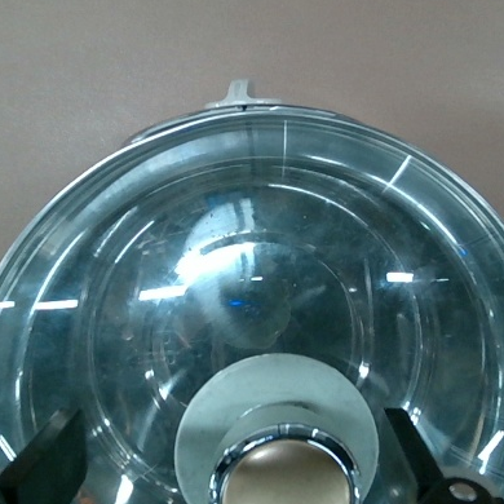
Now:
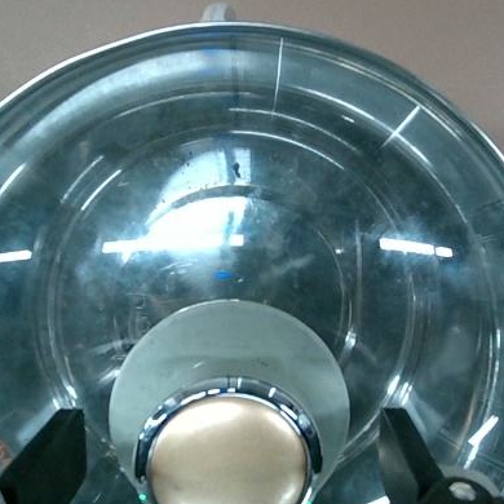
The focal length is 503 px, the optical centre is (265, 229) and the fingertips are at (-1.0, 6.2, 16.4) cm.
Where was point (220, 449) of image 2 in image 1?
[279, 486]
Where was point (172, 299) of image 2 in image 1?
[200, 338]
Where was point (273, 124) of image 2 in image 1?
[284, 177]
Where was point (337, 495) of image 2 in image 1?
out of view
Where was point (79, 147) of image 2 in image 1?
[124, 214]
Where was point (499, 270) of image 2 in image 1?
[492, 296]
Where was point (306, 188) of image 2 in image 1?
[318, 231]
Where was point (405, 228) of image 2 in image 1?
[407, 261]
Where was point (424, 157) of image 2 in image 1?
[416, 202]
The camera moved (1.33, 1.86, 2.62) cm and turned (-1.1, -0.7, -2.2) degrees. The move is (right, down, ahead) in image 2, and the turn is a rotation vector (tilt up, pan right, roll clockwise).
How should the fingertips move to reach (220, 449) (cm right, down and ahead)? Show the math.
Match in image 1: (279, 486)
Lens distortion: small
Corrected for the turn = (279, 486) rotated by (1.1, 0.7, 2.2) degrees = (275, 474)
Shift in x = 275 - 220 = 55 px
Pixels from centre = 275 - 265 = 10 px
Depth = (focal length × move right - pixels from centre × move ahead) / shift = (503 × 1.33 - 10 × 2.62) / 55 = (668.99 - 26.2) / 55 = 642.79 / 55 = 11.7 cm
Right of the camera = (x - centre x) × depth / focal length = (220 - 265) × 11.7 / 503 = -1.0 cm
Down from the camera = (y - centre y) × depth / focal length = (449 - 229) × 11.7 / 503 = 5.1 cm
Offset = (right, down, depth) - fingertips = (-1.0, 5.1, 11.7) - (-1.0, 6.2, 16.4) = (0.0, -1.1, -4.7) cm
If I closed now, would that point be between the fingertips? maybe
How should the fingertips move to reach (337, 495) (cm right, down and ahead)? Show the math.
Match in image 1: out of view, so can't triangulate
Estimated depth ≈ 19.6 cm
Right of the camera ≈ 2.9 cm
Down from the camera ≈ 10.5 cm
Offset = (right, down, depth) - fingertips = (2.9, 10.5, 19.6) - (-1.0, 6.2, 16.4) = (3.9, 4.3, 3.2) cm
If I closed now, would that point be between the fingertips? no
